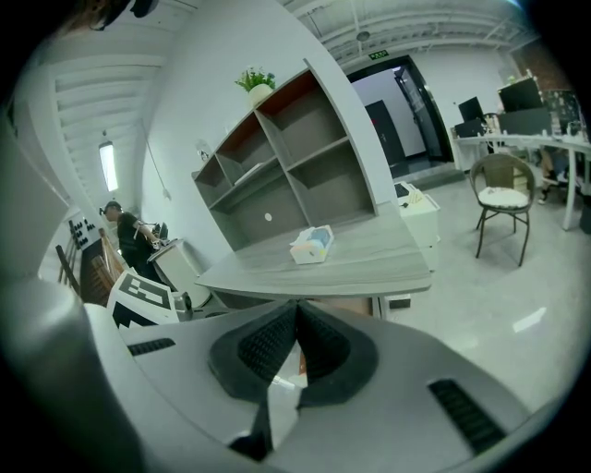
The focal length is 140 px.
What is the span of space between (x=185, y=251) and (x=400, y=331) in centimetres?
221.1

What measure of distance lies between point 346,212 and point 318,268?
1.131 ft

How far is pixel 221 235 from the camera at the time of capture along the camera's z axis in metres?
1.059

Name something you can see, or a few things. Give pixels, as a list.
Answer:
- chair [503, 200]

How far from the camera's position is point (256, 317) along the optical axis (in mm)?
76

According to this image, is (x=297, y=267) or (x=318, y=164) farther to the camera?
(x=318, y=164)

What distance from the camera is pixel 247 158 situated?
2.095ft

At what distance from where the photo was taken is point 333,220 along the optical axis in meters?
0.578

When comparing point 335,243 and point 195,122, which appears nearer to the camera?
point 335,243

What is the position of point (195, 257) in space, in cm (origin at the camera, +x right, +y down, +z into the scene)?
(-138.2, 31.2, 160.0)

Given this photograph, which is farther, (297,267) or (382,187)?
(382,187)

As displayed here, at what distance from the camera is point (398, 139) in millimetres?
3008

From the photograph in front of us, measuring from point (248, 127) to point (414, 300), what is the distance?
127.8 cm

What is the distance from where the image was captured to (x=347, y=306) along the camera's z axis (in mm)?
319

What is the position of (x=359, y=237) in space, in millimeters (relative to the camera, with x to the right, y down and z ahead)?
(164, 11, 360)

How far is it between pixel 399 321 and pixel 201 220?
5.399 feet

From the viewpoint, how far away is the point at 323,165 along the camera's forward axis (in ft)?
1.723

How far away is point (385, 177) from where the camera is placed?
454 millimetres
